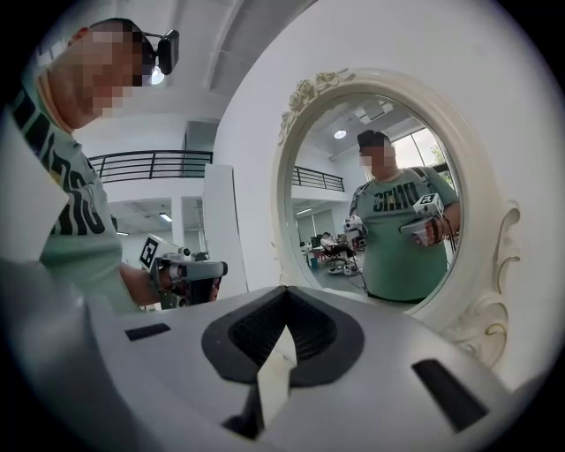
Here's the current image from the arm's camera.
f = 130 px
i need the depth for pixel (206,181)
Answer: 104 centimeters
i need the depth for pixel (199,112)
Answer: 293 centimeters
i need the depth for pixel (186,251)
Answer: 25 centimeters
i need the depth for pixel (183,255)
Answer: 24 centimeters
i need the depth for pixel (194,169)
Answer: 305 centimeters
